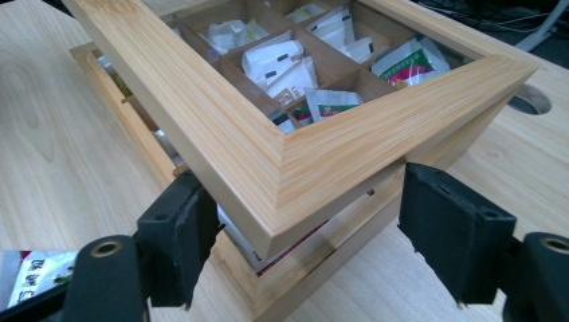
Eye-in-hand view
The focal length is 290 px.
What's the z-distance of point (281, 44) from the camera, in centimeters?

The camera is 22.9 cm from point (281, 44).

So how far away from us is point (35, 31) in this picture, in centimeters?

It's roughly 35.8 cm from the lens.

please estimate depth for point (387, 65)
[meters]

0.210 m from the camera.

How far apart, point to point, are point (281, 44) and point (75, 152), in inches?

Somewhere around 7.7 in.

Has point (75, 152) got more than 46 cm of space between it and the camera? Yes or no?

no

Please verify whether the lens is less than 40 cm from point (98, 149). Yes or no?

yes

